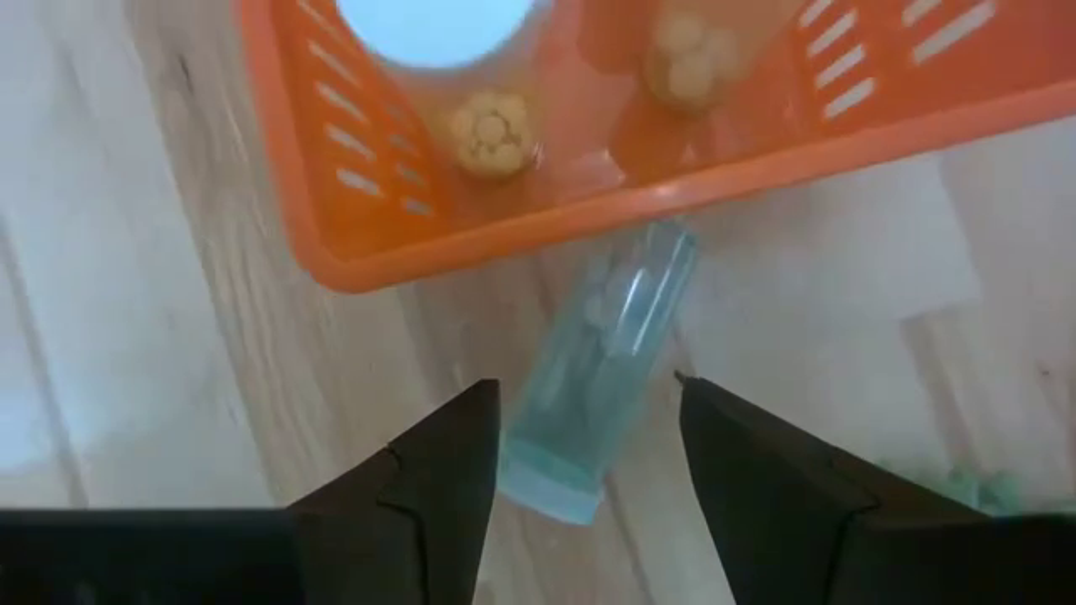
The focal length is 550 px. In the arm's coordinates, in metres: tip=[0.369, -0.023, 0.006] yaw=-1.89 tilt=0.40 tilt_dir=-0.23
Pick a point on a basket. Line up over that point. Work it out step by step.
Basket: pixel (886, 78)
Going straight down, the gripper lands at: (590, 391)
Gap right in the picture ≈ 0.056 m
Gap up in the picture ≈ 0.063 m
Picture right, in the arm's axes = (cos(yaw), sin(yaw)) = (cos(-1.89), sin(-1.89)) = (-0.314, -0.949)
Picture up, in the arm's axes = (-sin(yaw), cos(yaw)) = (0.949, -0.314)
Move = gap right · picture right + gap up · picture up = 0.056 · (-0.314, -0.949) + 0.063 · (0.949, -0.314) = (0.042, -0.073) m
New position = tip + move = (0.369, -0.023) + (0.042, -0.073) = (0.411, -0.096) m
Distance to move = √(0.042² + (-0.073)²) = 0.084 m
Already lined up (within 0.02 m)? 0.084 ≥ 0.02, so no
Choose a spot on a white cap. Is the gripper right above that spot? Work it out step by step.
White cap: pixel (431, 34)
Going straight down, the gripper lands at: (590, 391)
Gap right in the picture ≈ -0.022 m
Gap up in the picture ≈ 0.050 m
Picture right, in the arm's axes = (cos(yaw), sin(yaw)) = (cos(-1.89), sin(-1.89)) = (-0.314, -0.949)
Picture up, in the arm's axes = (-sin(yaw), cos(yaw)) = (0.949, -0.314)
Move = gap right · picture right + gap up · picture up = -0.022 · (-0.314, -0.949) + 0.050 · (0.949, -0.314) = (0.054, 0.005) m
New position = tip + move = (0.369, -0.023) + (0.054, 0.005) = (0.423, -0.018) m
Distance to move = √(0.054² + 0.005²) = 0.054 m
Lined up (within 0.02 m)? 0.054 ≥ 0.02, so no
